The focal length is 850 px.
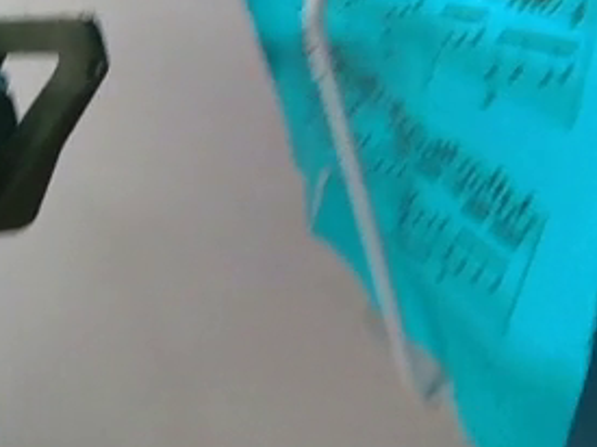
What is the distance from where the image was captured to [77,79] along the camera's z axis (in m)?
0.213

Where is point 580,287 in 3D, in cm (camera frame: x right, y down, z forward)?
(4.9, 1.1, 14.9)

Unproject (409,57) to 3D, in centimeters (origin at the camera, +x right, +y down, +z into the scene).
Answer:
(2.5, -3.7, 18.9)

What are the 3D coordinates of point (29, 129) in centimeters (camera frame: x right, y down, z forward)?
(-7.2, -2.5, 22.7)

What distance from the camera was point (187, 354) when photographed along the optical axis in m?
0.776

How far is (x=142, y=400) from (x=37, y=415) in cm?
9.0

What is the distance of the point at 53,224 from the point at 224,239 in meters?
0.149

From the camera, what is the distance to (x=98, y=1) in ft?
2.261

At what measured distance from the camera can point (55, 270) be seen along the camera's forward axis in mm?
723

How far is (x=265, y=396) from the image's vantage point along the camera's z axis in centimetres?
80.8

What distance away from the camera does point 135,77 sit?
0.710 meters

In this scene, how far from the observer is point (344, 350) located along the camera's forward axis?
825 millimetres

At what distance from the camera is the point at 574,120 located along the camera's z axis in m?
0.143

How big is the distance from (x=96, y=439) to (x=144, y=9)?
1.241 feet

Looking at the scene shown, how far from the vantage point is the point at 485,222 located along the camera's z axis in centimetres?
17.4

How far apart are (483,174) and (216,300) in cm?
61.7

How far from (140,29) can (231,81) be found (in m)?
0.090

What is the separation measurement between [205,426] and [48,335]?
0.169 m
